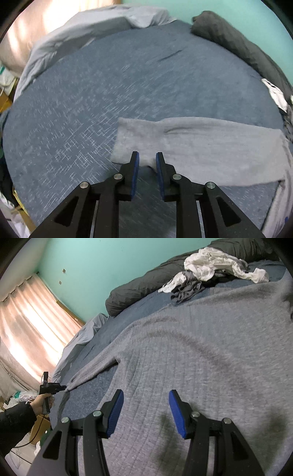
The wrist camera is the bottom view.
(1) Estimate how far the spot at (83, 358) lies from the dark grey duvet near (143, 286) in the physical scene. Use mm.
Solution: 744 mm.
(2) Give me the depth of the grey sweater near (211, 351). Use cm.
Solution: 14.7 cm.
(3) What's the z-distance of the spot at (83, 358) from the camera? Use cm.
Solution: 76.3 cm.
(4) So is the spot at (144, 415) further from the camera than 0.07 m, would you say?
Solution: Yes.
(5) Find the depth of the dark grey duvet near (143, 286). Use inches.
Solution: 29.9 in.
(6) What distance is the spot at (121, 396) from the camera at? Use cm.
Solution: 10.9 cm.
